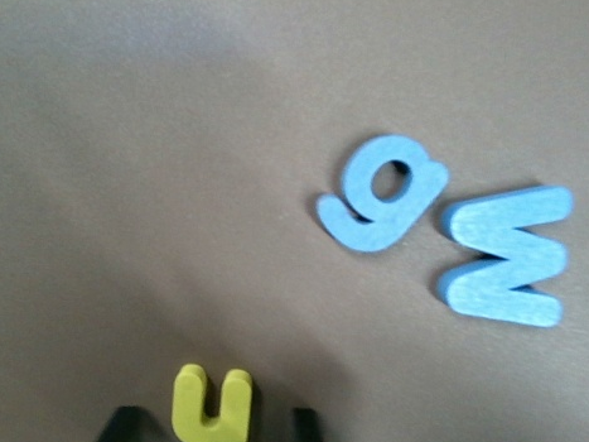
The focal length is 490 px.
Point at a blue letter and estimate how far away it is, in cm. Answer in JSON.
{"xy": [488, 287], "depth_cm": 13.4}
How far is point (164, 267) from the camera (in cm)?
14.5
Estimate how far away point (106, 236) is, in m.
0.144
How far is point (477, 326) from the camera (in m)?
0.143
